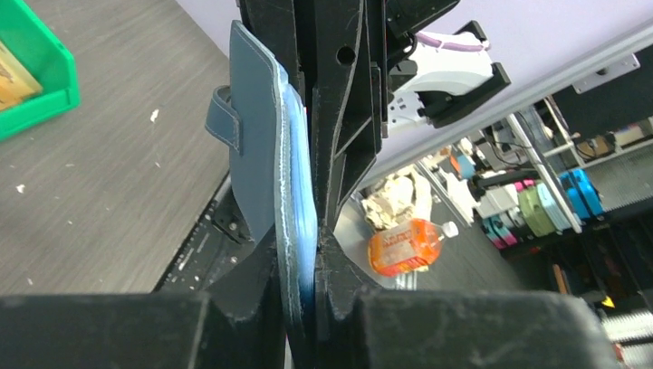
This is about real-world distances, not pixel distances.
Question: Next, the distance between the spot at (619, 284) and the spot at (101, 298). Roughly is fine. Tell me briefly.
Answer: ~537cm

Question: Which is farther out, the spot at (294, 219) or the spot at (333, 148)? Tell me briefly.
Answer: Farther: the spot at (333, 148)

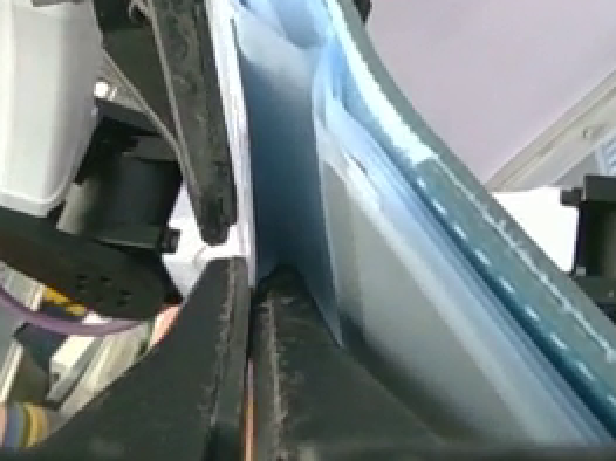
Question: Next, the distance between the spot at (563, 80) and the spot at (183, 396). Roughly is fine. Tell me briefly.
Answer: ~74cm

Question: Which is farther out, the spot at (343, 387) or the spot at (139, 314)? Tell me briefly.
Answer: Farther: the spot at (139, 314)

